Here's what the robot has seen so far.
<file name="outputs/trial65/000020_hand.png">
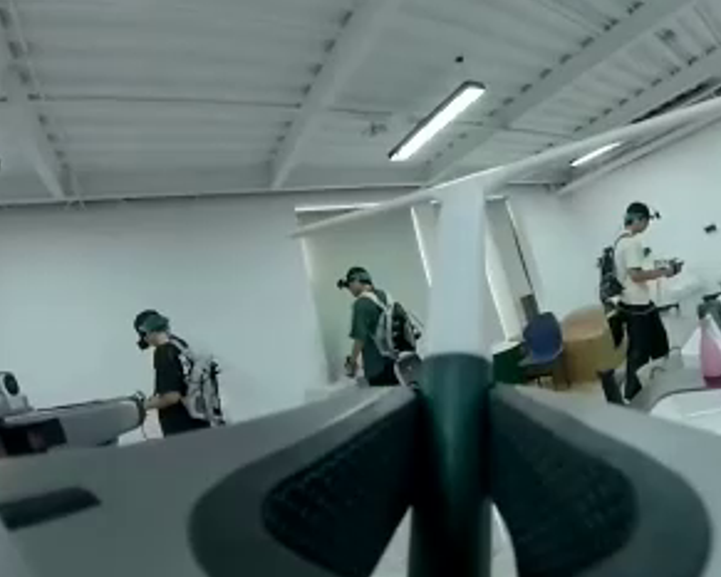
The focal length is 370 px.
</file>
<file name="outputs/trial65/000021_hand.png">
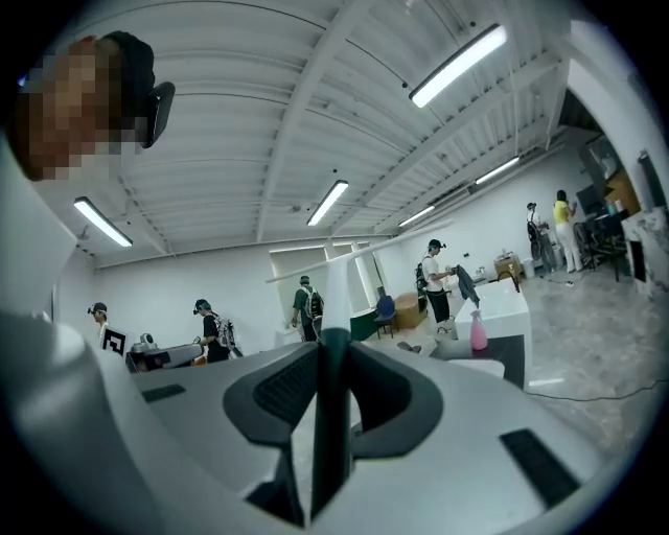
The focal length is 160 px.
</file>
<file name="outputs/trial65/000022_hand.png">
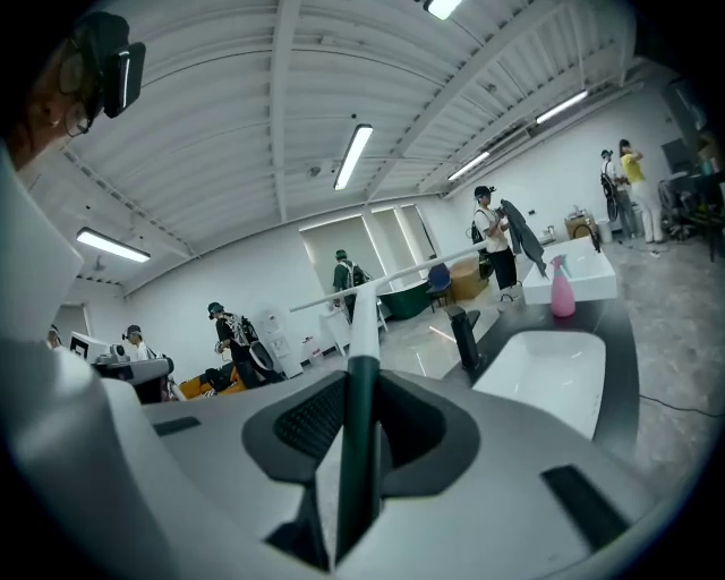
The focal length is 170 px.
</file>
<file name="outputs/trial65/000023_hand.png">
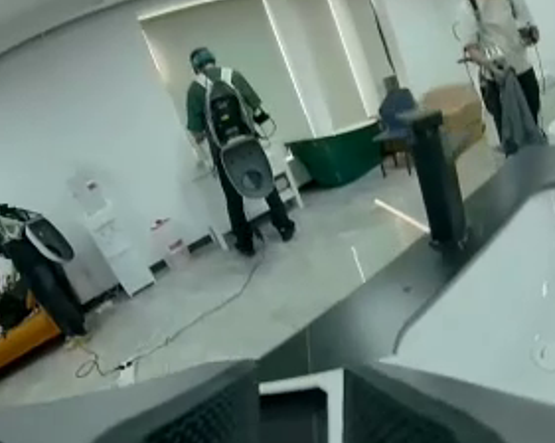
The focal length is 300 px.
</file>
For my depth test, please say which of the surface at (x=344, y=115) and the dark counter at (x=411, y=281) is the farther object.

I think the surface at (x=344, y=115).

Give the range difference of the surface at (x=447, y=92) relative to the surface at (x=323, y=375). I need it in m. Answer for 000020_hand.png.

Something like -1.02 m.

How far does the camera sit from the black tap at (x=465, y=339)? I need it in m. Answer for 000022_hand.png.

0.41 m, roughly.

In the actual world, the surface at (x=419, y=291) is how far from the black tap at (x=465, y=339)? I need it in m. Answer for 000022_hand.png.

That's roughly 3.04 m.

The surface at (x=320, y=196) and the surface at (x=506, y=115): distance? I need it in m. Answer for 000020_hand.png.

~2.17 m

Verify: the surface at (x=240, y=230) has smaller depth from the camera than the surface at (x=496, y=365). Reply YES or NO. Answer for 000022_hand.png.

NO

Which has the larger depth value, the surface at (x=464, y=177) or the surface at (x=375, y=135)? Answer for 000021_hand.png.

I'd go with the surface at (x=464, y=177).

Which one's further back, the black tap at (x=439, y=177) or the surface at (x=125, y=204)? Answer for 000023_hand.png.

The surface at (x=125, y=204) sits farther back.

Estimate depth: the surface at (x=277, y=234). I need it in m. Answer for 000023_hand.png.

Approximately 2.74 m.

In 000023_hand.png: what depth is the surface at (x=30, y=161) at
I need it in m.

2.51 m or so.

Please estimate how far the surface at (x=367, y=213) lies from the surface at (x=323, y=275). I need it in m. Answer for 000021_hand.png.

~1.95 m

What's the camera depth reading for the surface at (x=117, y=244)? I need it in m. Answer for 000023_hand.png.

2.68 m.

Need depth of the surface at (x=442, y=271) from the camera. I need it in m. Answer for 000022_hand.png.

Somewhere near 2.93 m.

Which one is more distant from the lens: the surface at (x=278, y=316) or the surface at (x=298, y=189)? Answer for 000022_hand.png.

The surface at (x=278, y=316), by depth.

